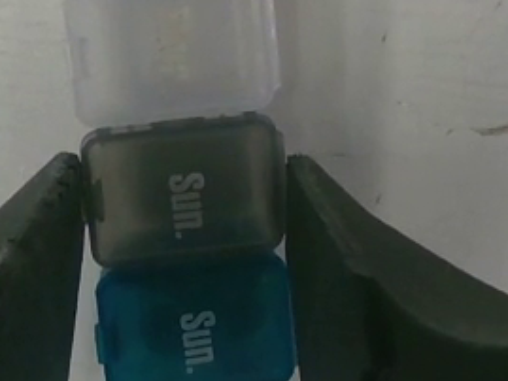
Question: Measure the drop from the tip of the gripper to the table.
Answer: 1.6 centimetres

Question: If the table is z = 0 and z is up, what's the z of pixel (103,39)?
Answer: 2.3 centimetres

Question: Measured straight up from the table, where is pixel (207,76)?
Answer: 2.3 centimetres

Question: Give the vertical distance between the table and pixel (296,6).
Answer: 0.0 centimetres

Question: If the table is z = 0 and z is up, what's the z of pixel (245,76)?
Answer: 2.2 centimetres

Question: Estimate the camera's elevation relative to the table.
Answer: 16.2 centimetres

